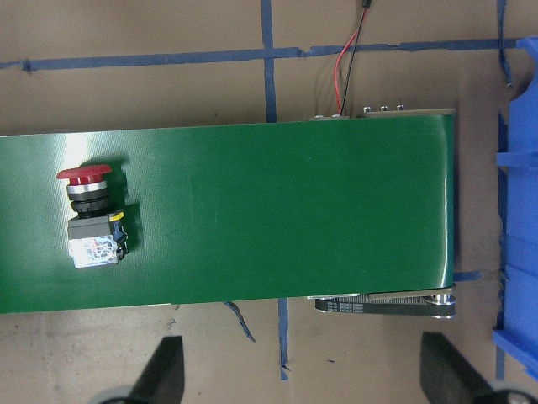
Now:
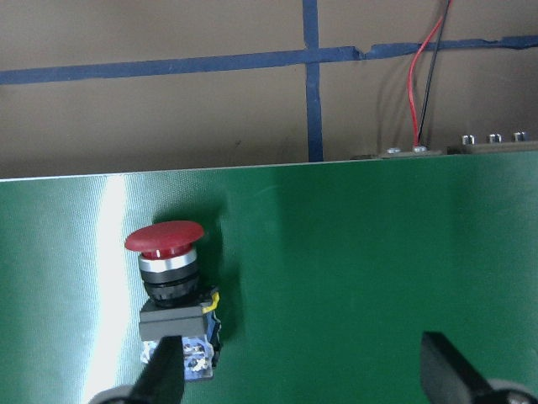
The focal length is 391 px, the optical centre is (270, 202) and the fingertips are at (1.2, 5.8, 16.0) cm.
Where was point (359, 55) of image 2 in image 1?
[301, 54]
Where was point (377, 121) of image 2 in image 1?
[314, 100]
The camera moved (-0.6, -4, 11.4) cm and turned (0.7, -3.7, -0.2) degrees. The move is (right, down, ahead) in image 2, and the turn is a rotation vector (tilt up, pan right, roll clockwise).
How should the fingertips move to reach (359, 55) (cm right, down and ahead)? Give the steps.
In image 1: (301, 54)
Lens distortion: small
Without the rotation = (301, 54) rotated by (-0.7, 3.7, 0.2) degrees = (327, 59)
Parallax in x = 327 - 359 = -32 px
Pixels from centre = 327 - 270 = 57 px
Depth = (focal length * move right - pixels from centre * move ahead) / parallax = (391 * (-0.6) - 57 * 11.4) / (-32) = (-234.6 - 649.8) / (-32) = -884.4 / (-32) = 27.6 cm
Right of the camera = (x - centre x) * depth / focal length = (359 - 270) * 27.6 / 391 = 6.3 cm
Down from the camera = (y - centre y) * depth / focal length = (55 - 202) * 27.6 / 391 = -10.4 cm
Offset = (right, down, depth) - fingertips = (6.3, -10.4, 27.6) - (1.2, 5.8, 16.0) = (5.1, -16.2, 11.6) cm
Between the fingers? no
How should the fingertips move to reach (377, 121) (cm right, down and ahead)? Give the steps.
In image 1: (314, 100)
Lens distortion: small
Without the rotation = (314, 100) rotated by (-0.7, 3.7, 0.2) degrees = (340, 104)
Parallax in x = 340 - 377 = -37 px
Pixels from centre = 340 - 270 = 70 px
Depth = (focal length * move right - pixels from centre * move ahead) / parallax = (391 * (-0.6) - 70 * 11.4) / (-37) = (-234.6 - 798) / (-37) = -1032.6 / (-37) = 27.9 cm
Right of the camera = (x - centre x) * depth / focal length = (377 - 270) * 27.9 / 391 = 7.6 cm
Down from the camera = (y - centre y) * depth / focal length = (121 - 202) * 27.9 / 391 = -5.8 cm
Offset = (right, down, depth) - fingertips = (7.6, -5.8, 27.9) - (1.2, 5.8, 16.0) = (6.4, -11.6, 11.9) cm
Between the fingers? no
